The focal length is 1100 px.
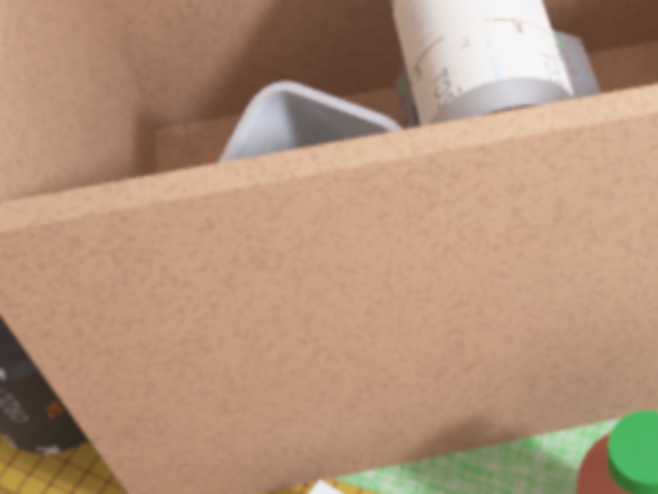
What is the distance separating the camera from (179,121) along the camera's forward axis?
68.1 centimetres

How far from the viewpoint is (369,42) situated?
646mm

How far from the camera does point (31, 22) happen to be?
458 mm

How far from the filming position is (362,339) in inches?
17.26

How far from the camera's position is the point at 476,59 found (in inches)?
17.72

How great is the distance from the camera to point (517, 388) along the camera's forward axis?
48.8 centimetres

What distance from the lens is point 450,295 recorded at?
0.42 meters

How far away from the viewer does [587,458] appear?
431mm
